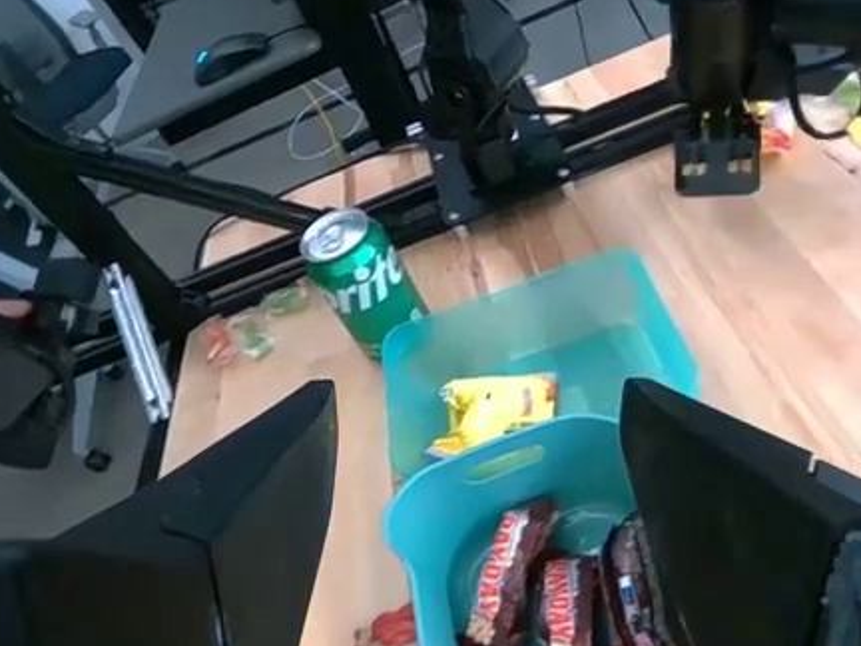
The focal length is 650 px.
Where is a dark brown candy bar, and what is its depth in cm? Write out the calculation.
Position in the image: (567, 573)
Endpoints: (543, 606), (592, 606)
Size in pixels = 592 − 543 = 49 px
Actual size ≈ 2.5 cm
Depth = focal length × actual size / size in pixels = 650 × 2.5 / 49 = 33.2 cm
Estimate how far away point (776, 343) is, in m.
0.420
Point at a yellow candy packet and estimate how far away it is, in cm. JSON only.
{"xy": [497, 405], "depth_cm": 43.2}
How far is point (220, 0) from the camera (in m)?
1.273
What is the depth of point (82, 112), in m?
2.695
